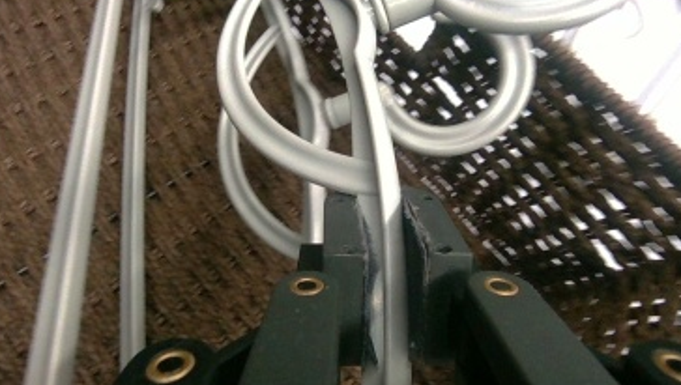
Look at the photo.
Q: Could you tell me how far apart the point at (27, 128) and the point at (328, 83) really are, in meters? Leave out the unit.
A: 0.167
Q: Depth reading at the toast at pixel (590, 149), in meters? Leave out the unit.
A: not in view
Q: Give the pixel coordinates of any basket wall.
A: (545, 204)
